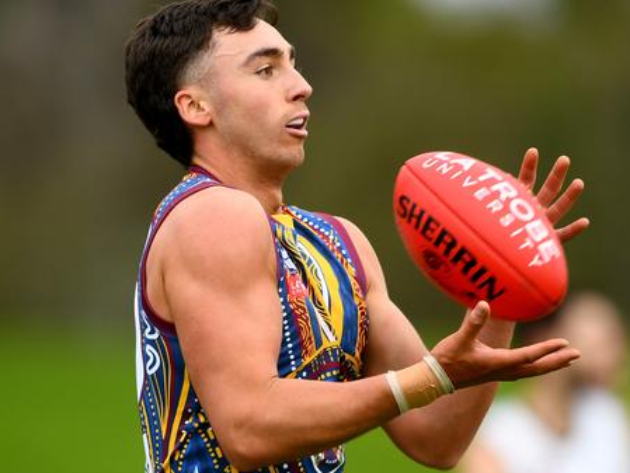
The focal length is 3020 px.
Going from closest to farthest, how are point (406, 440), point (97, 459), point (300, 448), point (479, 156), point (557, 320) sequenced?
point (300, 448) → point (406, 440) → point (557, 320) → point (97, 459) → point (479, 156)

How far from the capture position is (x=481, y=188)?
8.53 metres

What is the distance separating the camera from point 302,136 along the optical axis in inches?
354

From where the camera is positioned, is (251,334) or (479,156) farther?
(479,156)

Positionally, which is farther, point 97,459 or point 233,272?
point 97,459

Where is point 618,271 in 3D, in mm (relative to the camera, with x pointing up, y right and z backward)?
(-865, 7474, -74411)

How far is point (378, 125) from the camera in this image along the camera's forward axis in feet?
259

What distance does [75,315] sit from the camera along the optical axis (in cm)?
8003

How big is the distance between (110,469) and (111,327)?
38.0 metres

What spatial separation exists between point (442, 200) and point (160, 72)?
44.0 inches

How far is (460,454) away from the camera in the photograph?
9331 mm

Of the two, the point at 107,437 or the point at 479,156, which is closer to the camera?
the point at 107,437

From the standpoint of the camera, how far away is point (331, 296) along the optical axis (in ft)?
29.0

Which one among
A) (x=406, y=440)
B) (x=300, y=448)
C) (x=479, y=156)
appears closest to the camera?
(x=300, y=448)

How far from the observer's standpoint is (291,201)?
77.5m

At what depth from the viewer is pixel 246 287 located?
8.03 m

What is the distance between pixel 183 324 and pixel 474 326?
86 cm

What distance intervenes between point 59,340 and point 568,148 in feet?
61.7

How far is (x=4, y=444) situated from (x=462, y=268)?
31086 millimetres

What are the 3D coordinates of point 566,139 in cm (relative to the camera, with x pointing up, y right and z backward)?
(246, 639, -7674)

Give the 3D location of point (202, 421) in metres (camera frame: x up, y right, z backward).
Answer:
(-0.51, -0.31, -8.38)

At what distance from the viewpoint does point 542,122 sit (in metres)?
77.7

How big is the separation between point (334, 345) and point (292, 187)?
70597 millimetres
